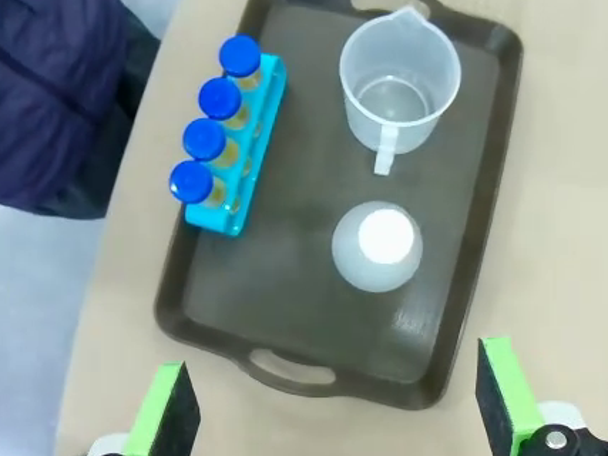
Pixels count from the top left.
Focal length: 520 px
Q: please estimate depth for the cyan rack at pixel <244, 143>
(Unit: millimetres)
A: 453 millimetres
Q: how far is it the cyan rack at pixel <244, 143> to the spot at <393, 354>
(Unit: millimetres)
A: 242 millimetres
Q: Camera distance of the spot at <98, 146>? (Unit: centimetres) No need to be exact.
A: 68 centimetres
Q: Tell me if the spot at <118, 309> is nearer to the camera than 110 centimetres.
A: yes
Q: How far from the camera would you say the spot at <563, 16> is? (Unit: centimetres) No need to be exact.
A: 50 centimetres
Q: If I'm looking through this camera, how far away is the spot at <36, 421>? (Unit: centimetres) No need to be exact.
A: 146 centimetres
